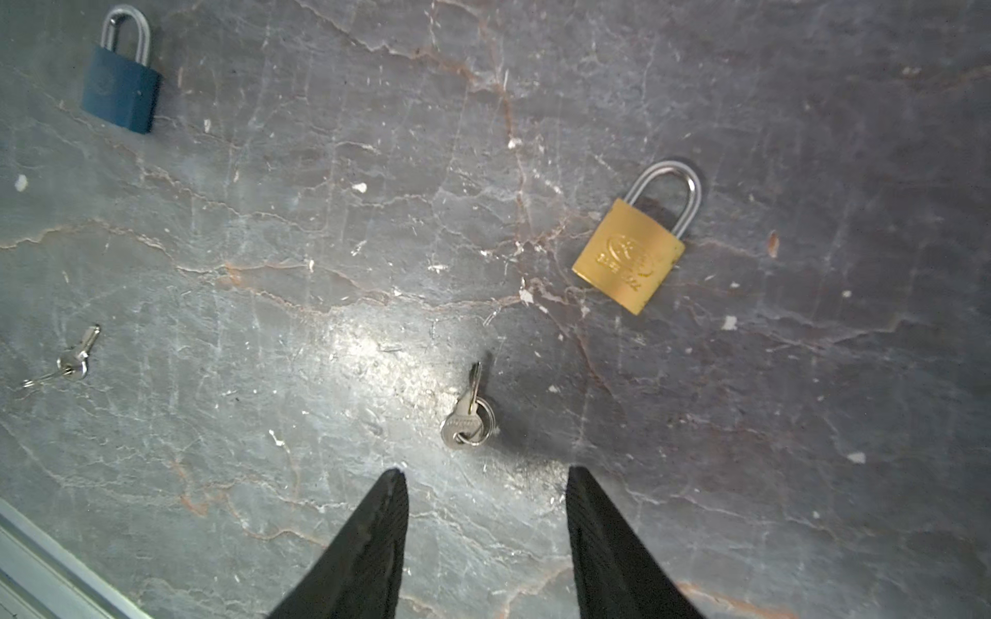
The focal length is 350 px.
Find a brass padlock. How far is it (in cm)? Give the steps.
Pixel: (627, 259)
Edge pixels: (612, 206), (681, 254)
Size in the image = sqrt((681 - 612)^2 + (254 - 206)^2) = 84 px
Real size: about 2.4 cm
Distance from the camera = focal length * real size / size in the image = 350 * 2.4 / 84 = 10.0 cm
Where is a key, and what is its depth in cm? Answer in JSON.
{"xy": [77, 359], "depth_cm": 16.3}
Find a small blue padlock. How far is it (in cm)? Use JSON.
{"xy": [122, 82], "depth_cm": 13.4}
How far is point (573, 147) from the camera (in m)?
0.11
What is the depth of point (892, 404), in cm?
10.3
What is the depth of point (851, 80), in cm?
9.8
